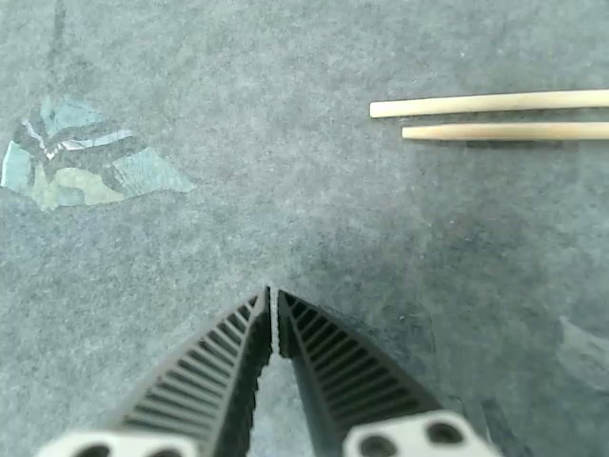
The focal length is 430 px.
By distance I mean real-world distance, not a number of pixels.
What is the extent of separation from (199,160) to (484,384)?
13.4cm

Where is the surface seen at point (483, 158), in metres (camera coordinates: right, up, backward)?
(0.064, 0.025, -0.153)

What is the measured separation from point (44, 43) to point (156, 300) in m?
0.15

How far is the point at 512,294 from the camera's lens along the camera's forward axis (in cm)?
14.1

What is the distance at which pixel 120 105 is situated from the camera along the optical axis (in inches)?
7.63

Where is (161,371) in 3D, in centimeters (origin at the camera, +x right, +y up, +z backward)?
(-3.0, -3.0, -9.1)

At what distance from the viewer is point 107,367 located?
166 mm

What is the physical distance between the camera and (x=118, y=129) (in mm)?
191

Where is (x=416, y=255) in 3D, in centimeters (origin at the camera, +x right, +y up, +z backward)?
(4.0, -0.9, -15.1)

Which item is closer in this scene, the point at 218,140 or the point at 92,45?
the point at 218,140

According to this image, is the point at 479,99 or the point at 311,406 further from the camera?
the point at 479,99

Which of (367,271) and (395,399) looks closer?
(395,399)

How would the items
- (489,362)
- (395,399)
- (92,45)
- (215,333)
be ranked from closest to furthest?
(395,399) < (215,333) < (489,362) < (92,45)

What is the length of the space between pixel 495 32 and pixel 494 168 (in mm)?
54

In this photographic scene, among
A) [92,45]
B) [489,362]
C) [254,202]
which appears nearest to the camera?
[489,362]

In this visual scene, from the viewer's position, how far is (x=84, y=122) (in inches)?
7.71

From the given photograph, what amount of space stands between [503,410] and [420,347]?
0.100ft

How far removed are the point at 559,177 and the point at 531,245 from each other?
1.01 inches

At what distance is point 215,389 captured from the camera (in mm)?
87

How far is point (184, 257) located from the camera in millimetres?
170

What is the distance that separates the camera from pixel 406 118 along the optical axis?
16.3 centimetres

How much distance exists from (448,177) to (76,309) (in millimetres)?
154

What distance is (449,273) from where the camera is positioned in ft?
0.48
